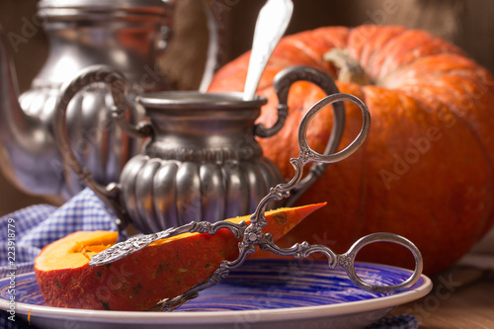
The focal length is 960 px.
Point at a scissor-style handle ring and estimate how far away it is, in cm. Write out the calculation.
Location: (374, 238)
Edge pixels: (338, 261), (422, 263)
Span in pixels = sqrt((422 - 338)**2 + (263 - 261)**2) = 84 px
True span ~ 4.6 cm
Distance = focal length * true span / span in pixels = 960 * 4.6 / 84 = 52.6 cm
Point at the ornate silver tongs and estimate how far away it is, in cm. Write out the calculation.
Location: (261, 221)
Edge pixels: (89, 263), (406, 239)
Span in pixels = sqrt((406 - 89)**2 + (263 - 239)**2) = 318 px
True span ~ 17.5 cm
Distance = focal length * true span / span in pixels = 960 * 17.5 / 318 = 52.8 cm
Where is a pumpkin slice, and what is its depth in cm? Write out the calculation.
Location: (141, 265)
Edge pixels: (41, 287), (323, 204)
Span in pixels = sqrt((323 - 41)**2 + (287 - 204)**2) = 294 px
True span ~ 16.5 cm
Distance = focal length * true span / span in pixels = 960 * 16.5 / 294 = 53.9 cm
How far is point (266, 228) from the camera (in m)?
0.54
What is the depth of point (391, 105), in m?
0.73
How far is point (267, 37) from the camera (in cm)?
68.8
